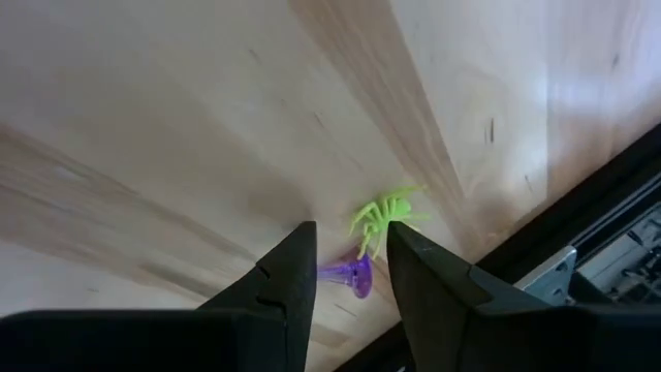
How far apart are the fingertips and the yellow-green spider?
0.7 inches

